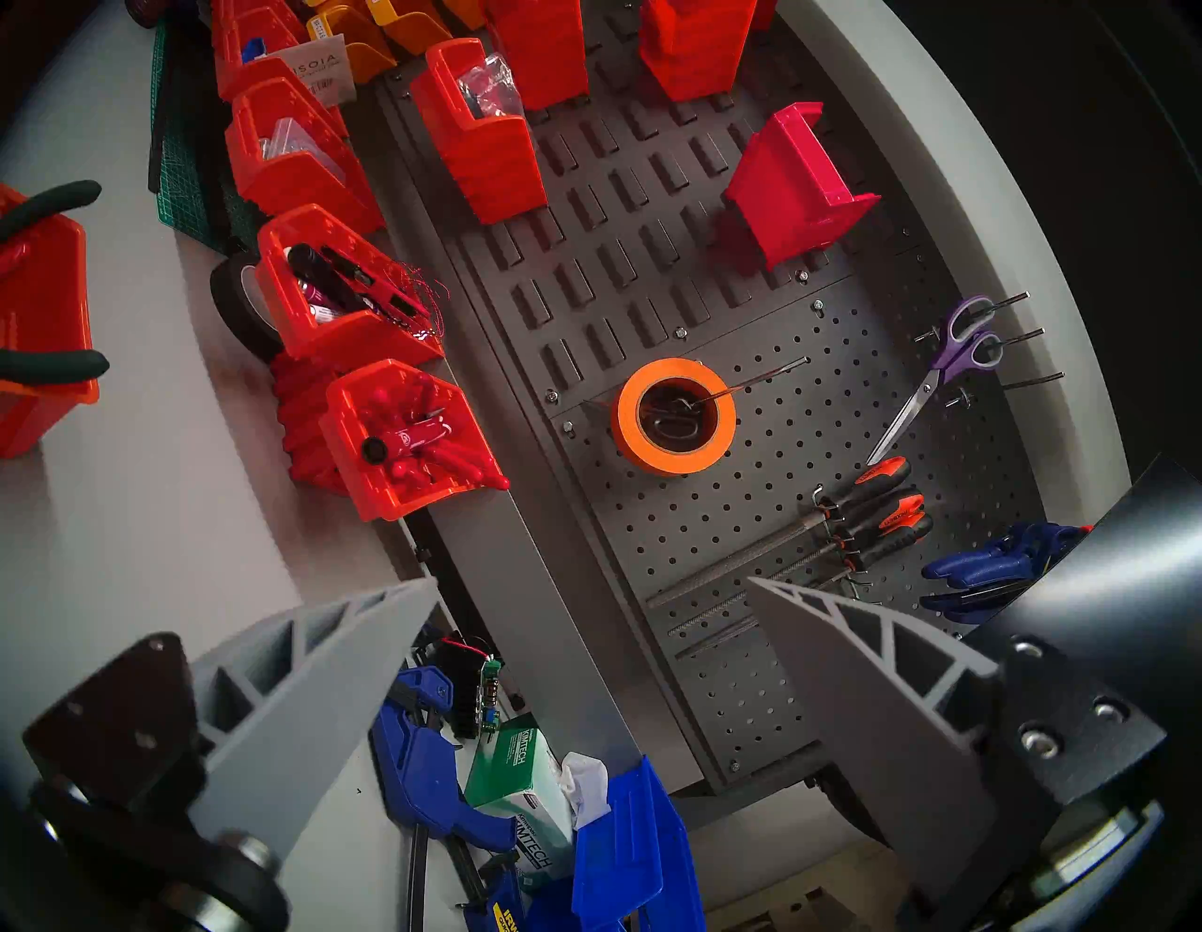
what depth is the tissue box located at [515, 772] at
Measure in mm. 395 millimeters
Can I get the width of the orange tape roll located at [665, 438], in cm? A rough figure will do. 12 centimeters
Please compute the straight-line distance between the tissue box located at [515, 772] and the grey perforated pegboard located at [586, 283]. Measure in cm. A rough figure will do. 49 centimeters
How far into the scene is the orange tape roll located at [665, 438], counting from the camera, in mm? 441 millimeters
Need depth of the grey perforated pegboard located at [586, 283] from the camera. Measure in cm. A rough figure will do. 48 centimeters
